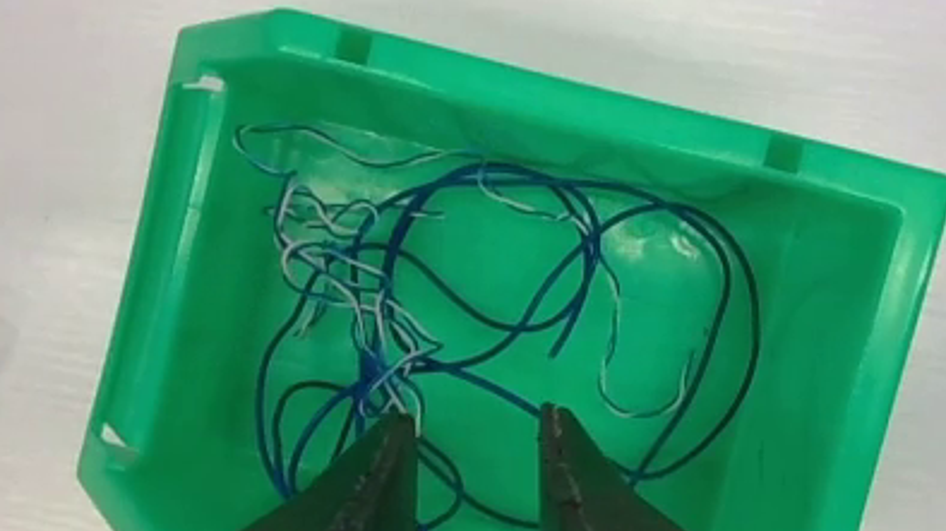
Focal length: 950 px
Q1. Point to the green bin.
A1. (865, 400)

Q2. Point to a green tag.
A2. green tag not found

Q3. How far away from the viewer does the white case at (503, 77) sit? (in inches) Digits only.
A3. not in frame

